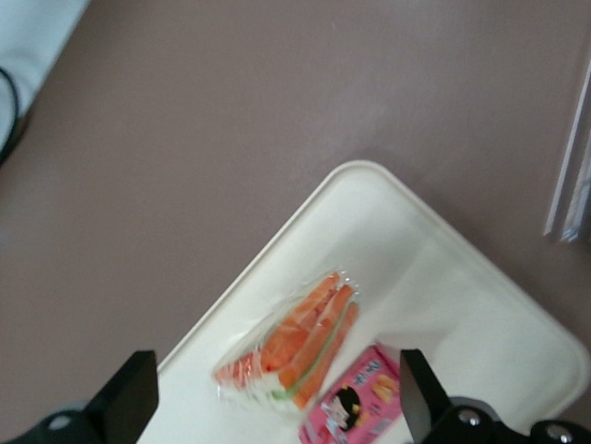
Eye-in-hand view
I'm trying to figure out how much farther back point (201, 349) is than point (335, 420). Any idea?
About 5.1 centimeters.

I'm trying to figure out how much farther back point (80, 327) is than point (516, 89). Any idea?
About 9.4 centimeters.

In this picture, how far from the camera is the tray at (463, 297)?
About 33.9 centimeters.

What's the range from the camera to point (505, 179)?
Maybe 32.5 centimeters.

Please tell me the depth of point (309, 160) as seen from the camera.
The camera is 35.2 centimeters from point (309, 160).

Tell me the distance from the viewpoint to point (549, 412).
Looks like 33.6 centimeters.

